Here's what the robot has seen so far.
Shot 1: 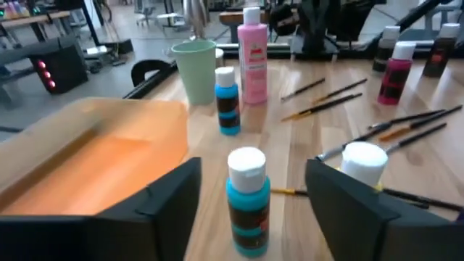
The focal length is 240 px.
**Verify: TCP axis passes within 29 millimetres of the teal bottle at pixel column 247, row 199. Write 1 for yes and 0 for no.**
0

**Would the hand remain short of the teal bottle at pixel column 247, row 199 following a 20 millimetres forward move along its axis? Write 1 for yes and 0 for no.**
1

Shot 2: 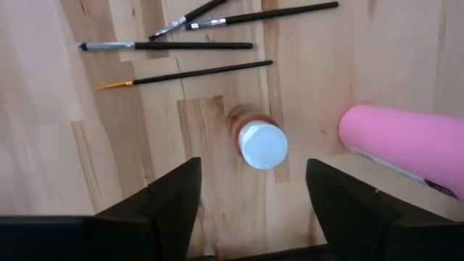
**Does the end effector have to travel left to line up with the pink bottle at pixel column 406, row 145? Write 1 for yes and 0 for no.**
0

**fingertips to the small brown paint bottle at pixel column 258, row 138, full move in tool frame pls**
right: 4 millimetres, then up: 7 millimetres, then forward: 28 millimetres

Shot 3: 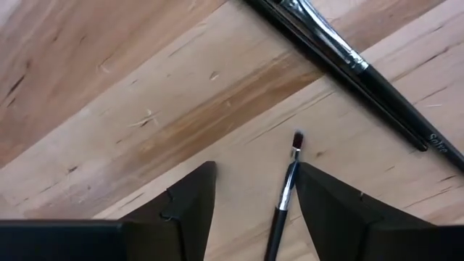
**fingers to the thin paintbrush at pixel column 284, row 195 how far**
17 millimetres

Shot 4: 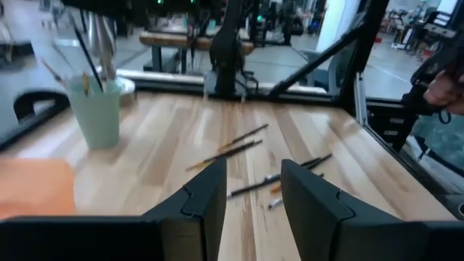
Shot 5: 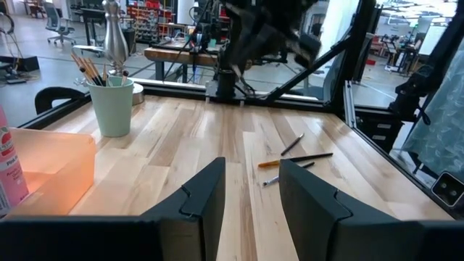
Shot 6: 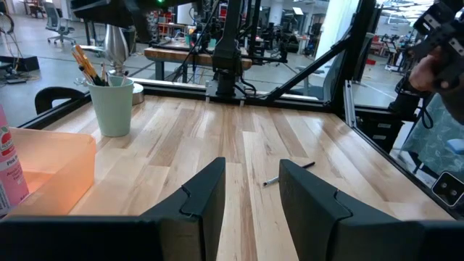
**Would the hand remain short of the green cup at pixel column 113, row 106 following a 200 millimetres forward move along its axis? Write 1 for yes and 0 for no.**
1

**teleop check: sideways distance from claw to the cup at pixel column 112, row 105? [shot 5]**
left: 240 millimetres

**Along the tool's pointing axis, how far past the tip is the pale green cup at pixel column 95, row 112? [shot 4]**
279 millimetres

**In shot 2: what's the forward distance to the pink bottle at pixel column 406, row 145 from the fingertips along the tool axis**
48 millimetres

